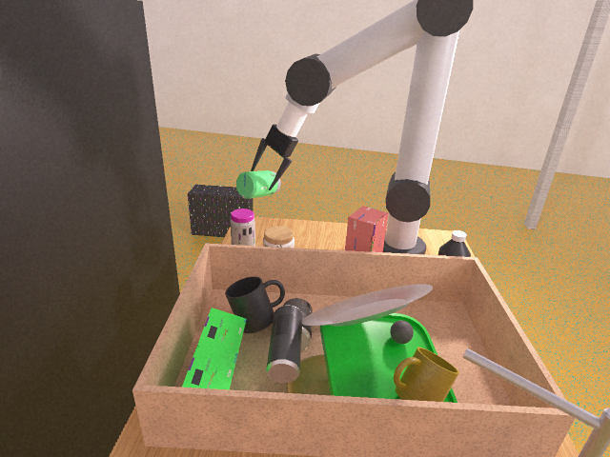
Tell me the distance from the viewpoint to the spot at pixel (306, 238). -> 119.7 cm
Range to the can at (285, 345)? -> 66.2 cm
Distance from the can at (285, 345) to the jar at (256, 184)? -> 53.7 cm
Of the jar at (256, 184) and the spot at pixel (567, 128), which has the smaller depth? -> the jar at (256, 184)
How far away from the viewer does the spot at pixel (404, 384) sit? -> 63.9 cm
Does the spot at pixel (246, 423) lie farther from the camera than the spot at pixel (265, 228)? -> no
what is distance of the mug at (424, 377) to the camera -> 62.7 cm
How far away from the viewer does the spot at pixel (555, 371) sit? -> 159.9 cm
